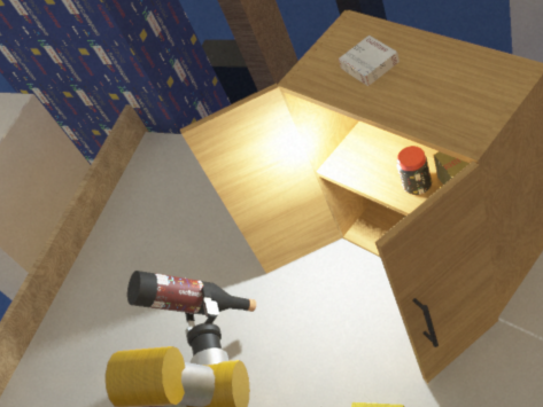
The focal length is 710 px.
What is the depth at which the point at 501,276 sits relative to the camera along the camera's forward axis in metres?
1.466

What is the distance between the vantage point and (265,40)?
2731 millimetres

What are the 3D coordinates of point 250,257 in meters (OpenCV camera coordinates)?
(-0.055, 0.143, 1.871)

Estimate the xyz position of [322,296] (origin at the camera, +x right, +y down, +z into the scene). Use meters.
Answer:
(0.124, 0.229, 1.733)

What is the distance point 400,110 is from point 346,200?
50.7cm

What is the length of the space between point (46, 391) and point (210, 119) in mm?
899

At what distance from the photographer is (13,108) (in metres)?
2.089

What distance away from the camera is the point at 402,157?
142.0cm

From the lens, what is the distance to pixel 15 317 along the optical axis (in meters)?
1.872

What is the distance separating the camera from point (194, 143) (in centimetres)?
143.4

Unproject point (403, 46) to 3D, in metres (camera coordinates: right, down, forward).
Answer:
(0.253, -0.302, 1.356)

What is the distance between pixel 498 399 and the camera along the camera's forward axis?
1457 millimetres

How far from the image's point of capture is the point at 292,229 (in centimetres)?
172.6

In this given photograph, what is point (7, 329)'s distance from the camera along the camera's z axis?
1851 mm
